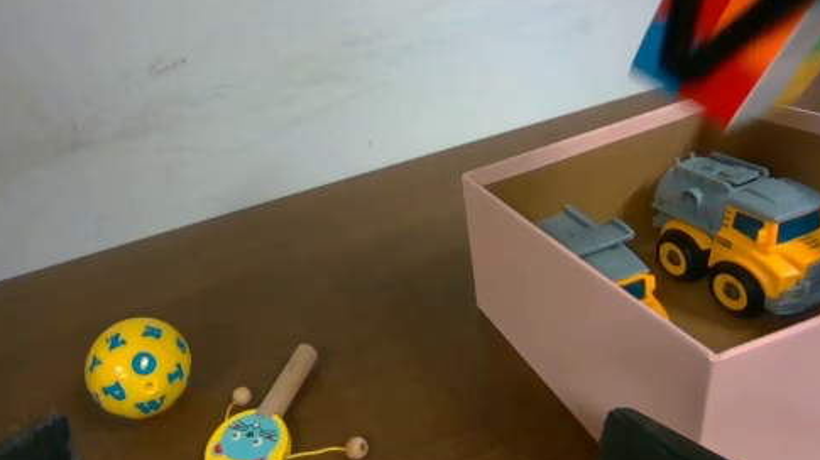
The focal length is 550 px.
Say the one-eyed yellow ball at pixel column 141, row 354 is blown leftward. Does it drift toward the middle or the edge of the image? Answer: The edge.
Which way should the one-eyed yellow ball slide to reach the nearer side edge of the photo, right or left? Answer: Left.
